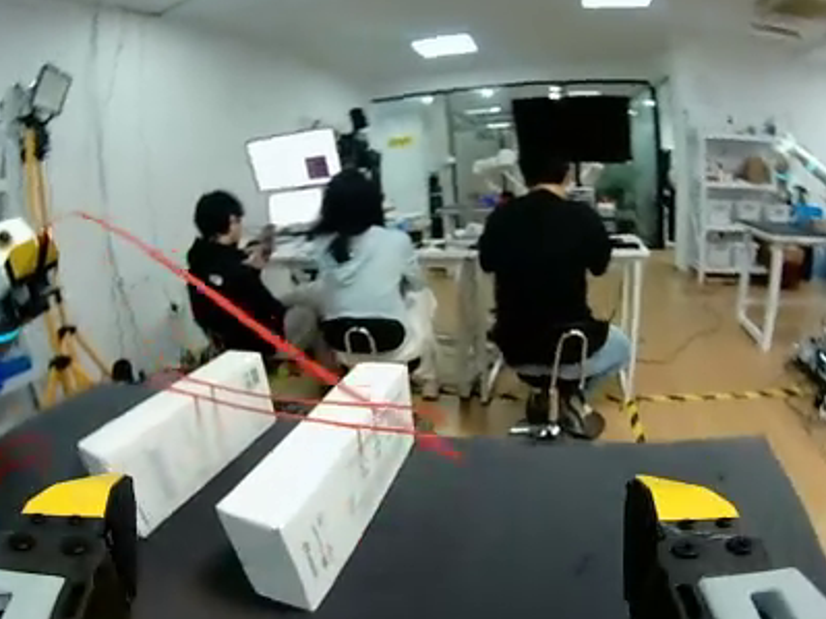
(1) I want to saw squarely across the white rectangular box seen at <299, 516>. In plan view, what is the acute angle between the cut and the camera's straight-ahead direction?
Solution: 72°
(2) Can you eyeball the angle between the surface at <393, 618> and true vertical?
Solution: 90°
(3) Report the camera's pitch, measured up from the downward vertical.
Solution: 73°
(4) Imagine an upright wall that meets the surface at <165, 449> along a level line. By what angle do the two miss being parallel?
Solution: 0°
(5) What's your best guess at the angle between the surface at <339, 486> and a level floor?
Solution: 88°
